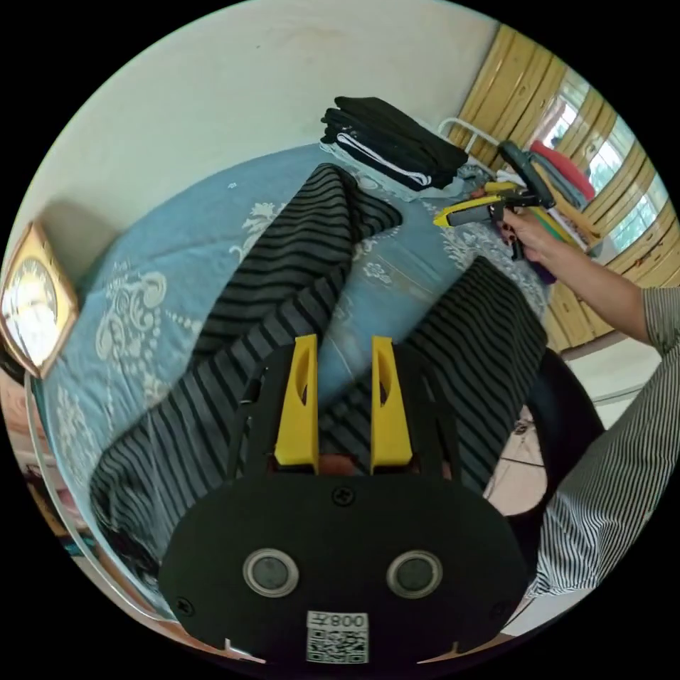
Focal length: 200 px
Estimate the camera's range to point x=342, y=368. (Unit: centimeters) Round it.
About 33 centimeters.
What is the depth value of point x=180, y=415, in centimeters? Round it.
About 24 centimeters.
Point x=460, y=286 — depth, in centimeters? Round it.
About 39 centimeters.
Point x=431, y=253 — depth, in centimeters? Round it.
About 44 centimeters.
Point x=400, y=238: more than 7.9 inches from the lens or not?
Yes.
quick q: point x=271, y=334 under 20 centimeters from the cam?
No.
